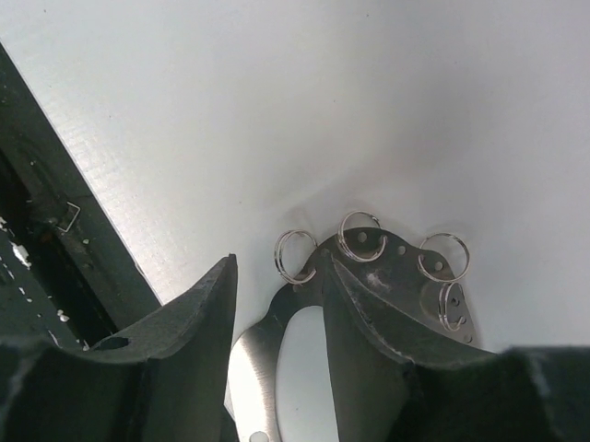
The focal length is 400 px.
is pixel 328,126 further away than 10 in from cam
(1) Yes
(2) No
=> 2
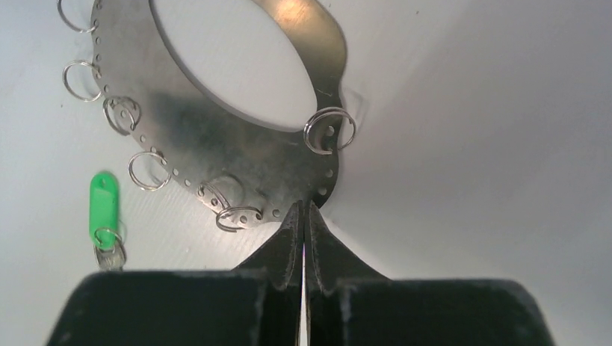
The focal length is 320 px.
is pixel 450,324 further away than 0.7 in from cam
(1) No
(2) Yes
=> 2
